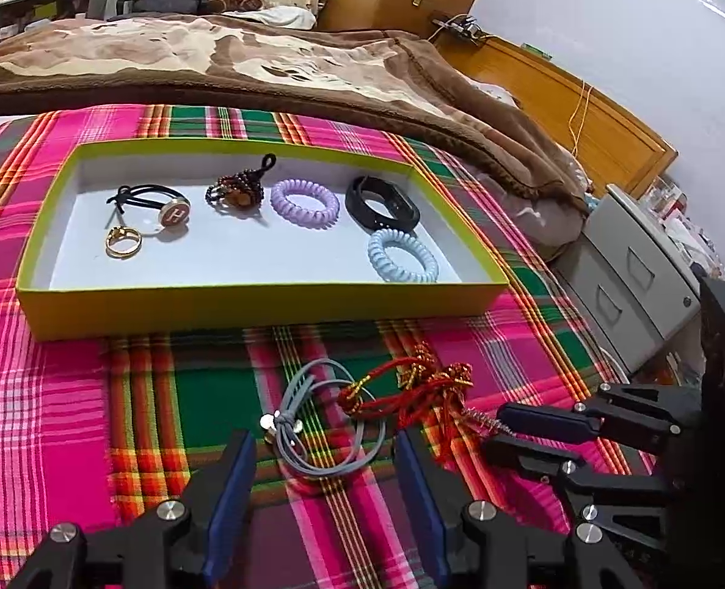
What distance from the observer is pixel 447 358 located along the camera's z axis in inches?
8.56

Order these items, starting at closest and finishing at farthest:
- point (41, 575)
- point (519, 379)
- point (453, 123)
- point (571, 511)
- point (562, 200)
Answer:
point (41, 575), point (571, 511), point (519, 379), point (453, 123), point (562, 200)

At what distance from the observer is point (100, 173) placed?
210 millimetres

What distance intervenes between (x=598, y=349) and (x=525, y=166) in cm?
64.3

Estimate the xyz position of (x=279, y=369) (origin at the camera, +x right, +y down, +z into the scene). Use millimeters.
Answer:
(-39, 35, 171)

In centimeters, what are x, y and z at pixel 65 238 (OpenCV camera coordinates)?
(-17.4, -4.0, 17.1)

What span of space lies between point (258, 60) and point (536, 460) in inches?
41.01

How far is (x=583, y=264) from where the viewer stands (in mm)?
912

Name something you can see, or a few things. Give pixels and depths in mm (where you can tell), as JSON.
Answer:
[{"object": "brown blanket", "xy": [208, 62], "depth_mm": 696}, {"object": "wooden headboard", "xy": [562, 98], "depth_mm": 1238}, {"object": "blue coil tie", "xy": [404, 255]}, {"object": "grey drawer cabinet", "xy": [630, 288], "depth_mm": 787}, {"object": "black band", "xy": [382, 203]}, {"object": "gold ring", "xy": [124, 242]}]

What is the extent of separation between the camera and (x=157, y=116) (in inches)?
12.25

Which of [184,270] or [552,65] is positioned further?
[552,65]

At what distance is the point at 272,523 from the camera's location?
0.393 ft

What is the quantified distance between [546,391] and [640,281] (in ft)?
2.568

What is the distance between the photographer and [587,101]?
1148 mm

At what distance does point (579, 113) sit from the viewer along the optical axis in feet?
3.875

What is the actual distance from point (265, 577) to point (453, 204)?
14.22 inches

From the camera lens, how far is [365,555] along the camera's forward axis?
0.403 ft
